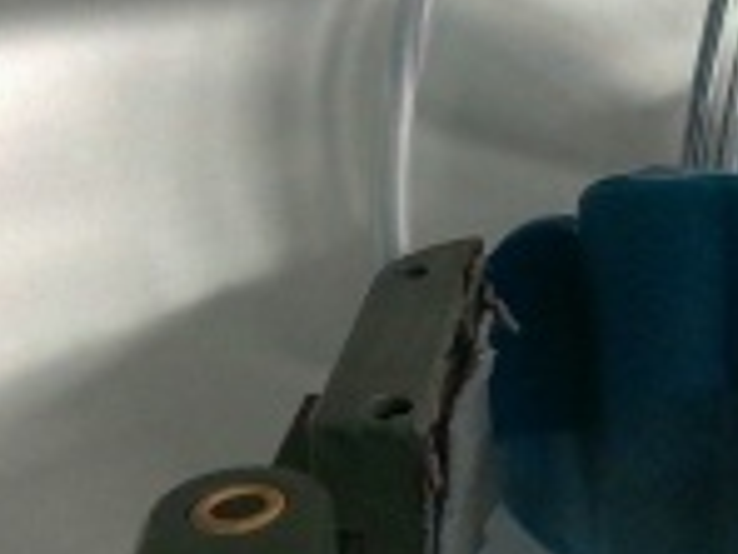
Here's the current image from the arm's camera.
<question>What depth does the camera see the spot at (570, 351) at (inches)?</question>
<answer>4.3 in</answer>
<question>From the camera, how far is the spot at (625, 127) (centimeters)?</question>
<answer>23.4 cm</answer>
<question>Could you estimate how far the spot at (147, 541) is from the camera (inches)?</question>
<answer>2.7 in</answer>
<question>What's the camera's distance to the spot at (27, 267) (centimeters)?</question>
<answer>14.4 cm</answer>
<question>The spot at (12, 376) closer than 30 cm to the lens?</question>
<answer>yep</answer>
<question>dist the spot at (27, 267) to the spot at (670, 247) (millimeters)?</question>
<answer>86 mm</answer>
